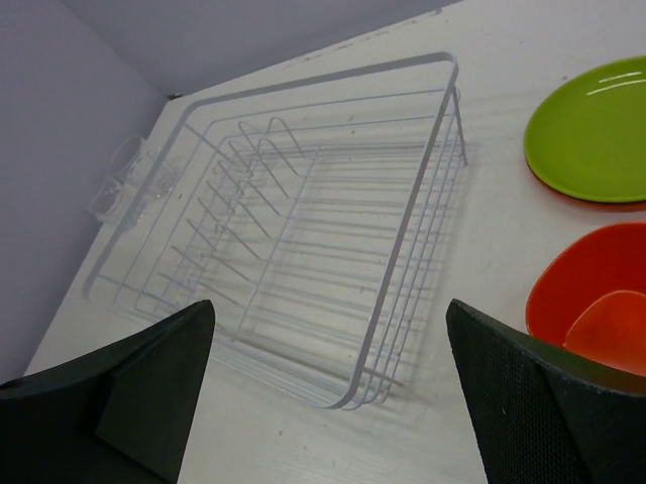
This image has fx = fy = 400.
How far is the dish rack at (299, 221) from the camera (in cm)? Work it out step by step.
Actual span ≈ 43.1 cm
Edge pixels: (228, 365), (370, 65)
Span in the image = sqrt((370 - 228)^2 + (365 - 65)^2) = 332 px
Distance = focal length * actual span / span in the image = 400 * 43.1 / 332 = 51.9 cm
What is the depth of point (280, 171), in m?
0.571
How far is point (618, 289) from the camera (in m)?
0.286
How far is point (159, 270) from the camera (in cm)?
61.6
